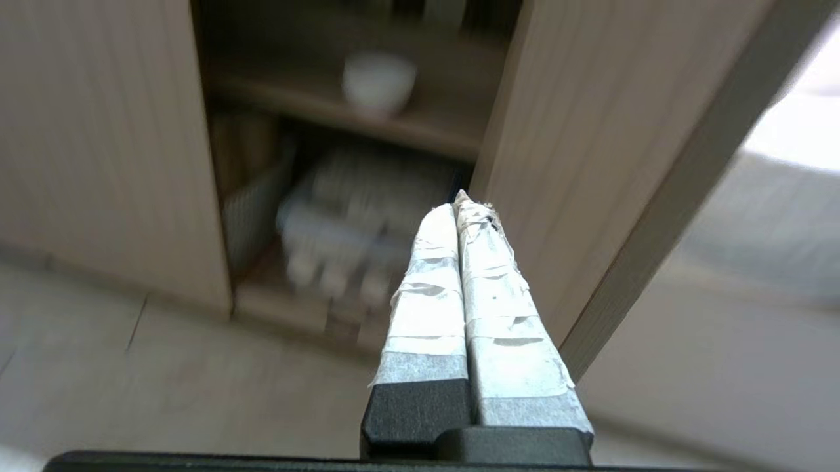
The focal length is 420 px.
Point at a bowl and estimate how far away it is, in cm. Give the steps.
Location: (377, 80)
Opposite edges: (343, 79), (411, 90)
Size in the image = sqrt((411 - 343)^2 + (90 - 79)^2) = 69 px
Physical size: about 11.2 cm
Depth = focal length * physical size / size in the image = 420 * 11.2 / 69 = 68.2 cm
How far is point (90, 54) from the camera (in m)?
0.588
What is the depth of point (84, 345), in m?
0.826
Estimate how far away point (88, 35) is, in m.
0.572
